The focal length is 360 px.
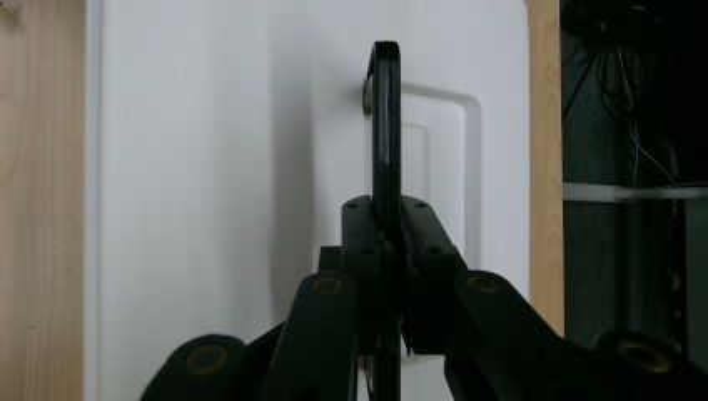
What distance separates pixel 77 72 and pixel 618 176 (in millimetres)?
1688

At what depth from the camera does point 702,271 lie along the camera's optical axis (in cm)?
119.0

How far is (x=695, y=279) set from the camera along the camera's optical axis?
1208 mm

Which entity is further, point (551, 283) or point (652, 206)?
point (652, 206)

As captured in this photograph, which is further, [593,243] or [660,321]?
[660,321]

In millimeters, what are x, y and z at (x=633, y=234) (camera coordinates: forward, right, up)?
(1460, 1142, -135)

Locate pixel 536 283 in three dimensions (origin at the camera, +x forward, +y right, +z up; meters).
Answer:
(0.388, 0.198, -0.088)

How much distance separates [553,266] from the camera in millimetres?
398

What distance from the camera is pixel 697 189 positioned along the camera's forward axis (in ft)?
3.743

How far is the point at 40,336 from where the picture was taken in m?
0.211

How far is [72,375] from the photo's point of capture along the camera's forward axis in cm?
21.7

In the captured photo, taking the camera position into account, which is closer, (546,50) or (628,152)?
(546,50)

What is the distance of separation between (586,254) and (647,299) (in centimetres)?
47.4

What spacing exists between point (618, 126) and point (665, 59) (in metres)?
0.310

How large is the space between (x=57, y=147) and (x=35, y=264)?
6.9cm

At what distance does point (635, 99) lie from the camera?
139.6 cm

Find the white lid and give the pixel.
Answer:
[207, 167]

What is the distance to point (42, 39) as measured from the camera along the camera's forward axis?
20.9cm
